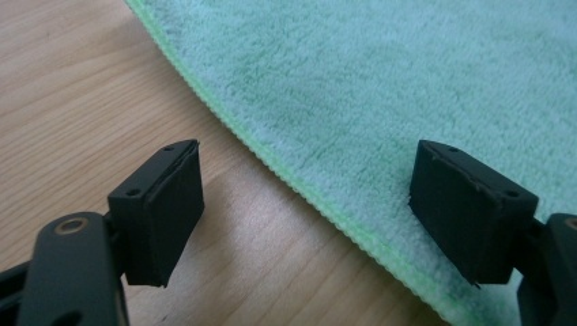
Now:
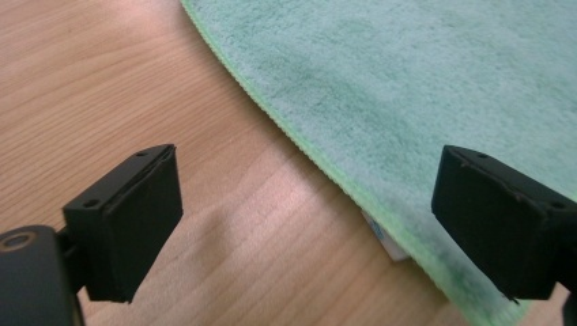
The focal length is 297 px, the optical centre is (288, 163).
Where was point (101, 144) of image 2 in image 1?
[79, 170]
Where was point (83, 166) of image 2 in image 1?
[57, 197]
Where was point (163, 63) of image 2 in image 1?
[153, 70]
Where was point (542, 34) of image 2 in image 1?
out of view
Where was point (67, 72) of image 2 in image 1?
[43, 83]
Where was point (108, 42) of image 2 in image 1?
[90, 47]
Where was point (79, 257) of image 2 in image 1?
on the gripper
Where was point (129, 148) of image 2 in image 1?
[112, 175]
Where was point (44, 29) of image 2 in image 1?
[19, 32]
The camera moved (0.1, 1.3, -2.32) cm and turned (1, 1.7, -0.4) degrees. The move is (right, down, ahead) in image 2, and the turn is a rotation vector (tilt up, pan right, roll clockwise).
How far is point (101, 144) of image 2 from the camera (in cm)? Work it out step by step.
In image 1: (79, 170)
Lens distortion: small
Without the rotation = (79, 170) rotated by (-1, -1.7, 0.4) degrees = (65, 174)
Shift in x = 65 - 101 = -36 px
Pixels from centre = 65 - 288 = -223 px
Depth = (focal length · move right - pixels from centre · move ahead) / shift = (297 · 0.1 - (-223) · (-2.32)) / (-36) = (29.7 - 517.36) / (-36) = -487.66 / (-36) = 13.5 cm
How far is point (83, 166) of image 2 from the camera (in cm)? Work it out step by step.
In image 1: (57, 197)
Lens distortion: small
Without the rotation = (57, 197) rotated by (-1, -1.7, 0.4) degrees = (42, 201)
Shift in x = 42 - 83 = -41 px
Pixels from centre = 42 - 288 = -246 px
Depth = (focal length · move right - pixels from centre · move ahead) / shift = (297 · 0.1 - (-246) · (-2.32)) / (-41) = (29.7 - 570.72) / (-41) = -541.02 / (-41) = 13.2 cm
